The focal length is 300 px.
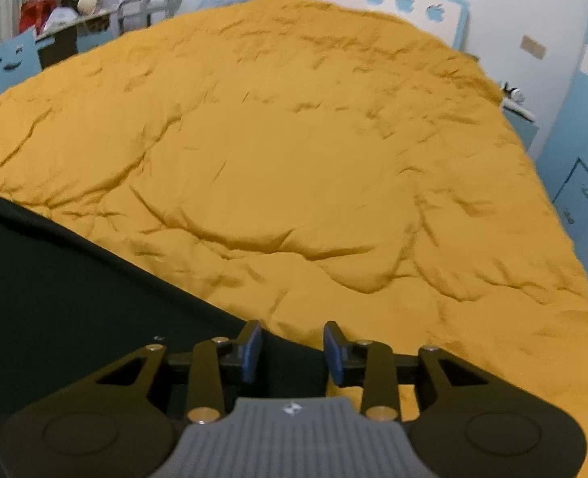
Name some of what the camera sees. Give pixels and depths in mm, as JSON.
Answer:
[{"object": "dark pants", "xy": [75, 300], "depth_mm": 177}, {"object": "bed", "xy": [297, 145], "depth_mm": 368}]

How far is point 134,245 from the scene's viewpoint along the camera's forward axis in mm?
235

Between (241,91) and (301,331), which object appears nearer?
(301,331)

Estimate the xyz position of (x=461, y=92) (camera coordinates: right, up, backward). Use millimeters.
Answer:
(537, 479, -780)

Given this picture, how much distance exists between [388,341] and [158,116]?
0.458 metres

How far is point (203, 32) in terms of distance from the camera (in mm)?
924

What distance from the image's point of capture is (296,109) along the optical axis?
1.510ft

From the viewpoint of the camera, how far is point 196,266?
22.4 cm

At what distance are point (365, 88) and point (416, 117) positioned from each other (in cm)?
14.0

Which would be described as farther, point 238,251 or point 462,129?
point 462,129

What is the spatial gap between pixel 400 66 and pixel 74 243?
1033mm

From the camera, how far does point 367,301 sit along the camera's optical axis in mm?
216

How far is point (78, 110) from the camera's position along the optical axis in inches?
18.05

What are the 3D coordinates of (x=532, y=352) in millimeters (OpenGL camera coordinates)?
(202, -92, -182)

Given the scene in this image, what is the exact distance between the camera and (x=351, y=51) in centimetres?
88.4

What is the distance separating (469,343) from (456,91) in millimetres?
901

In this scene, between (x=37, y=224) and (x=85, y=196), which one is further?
(x=85, y=196)

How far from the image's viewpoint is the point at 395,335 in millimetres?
197
